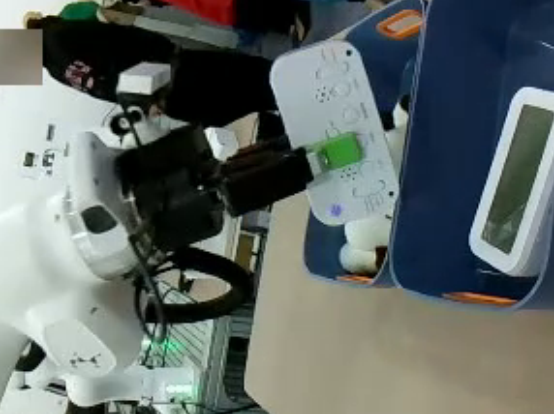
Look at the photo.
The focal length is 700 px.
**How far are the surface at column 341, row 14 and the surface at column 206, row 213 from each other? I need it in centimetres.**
About 317.2 centimetres

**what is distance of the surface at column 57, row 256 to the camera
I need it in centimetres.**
About 53.4 centimetres

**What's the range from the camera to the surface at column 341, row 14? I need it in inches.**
About 138.7 inches

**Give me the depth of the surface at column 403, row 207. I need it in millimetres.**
About 582 millimetres

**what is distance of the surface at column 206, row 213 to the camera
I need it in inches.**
About 21.1 inches

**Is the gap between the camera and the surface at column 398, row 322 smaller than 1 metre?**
Yes

